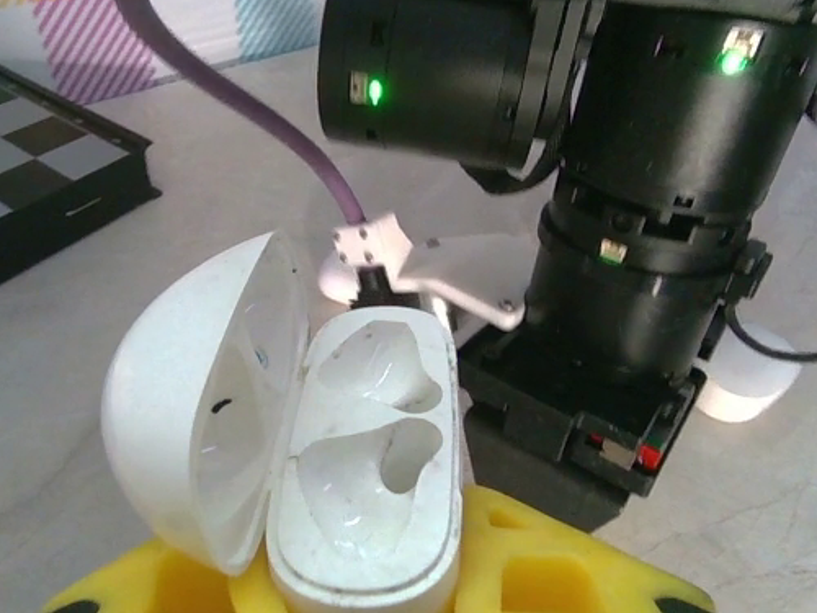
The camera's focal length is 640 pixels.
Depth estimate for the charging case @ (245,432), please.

The distance from the camera to the charging case @ (245,432) is 2.7 inches.

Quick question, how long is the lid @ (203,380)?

Measured along its longest side, the lid @ (203,380) is about 1.3 inches.

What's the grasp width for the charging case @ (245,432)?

The real-world width of the charging case @ (245,432) is close to 1.6 inches.

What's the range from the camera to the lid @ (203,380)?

From where the picture was taken, the lid @ (203,380) is about 2.4 inches away.

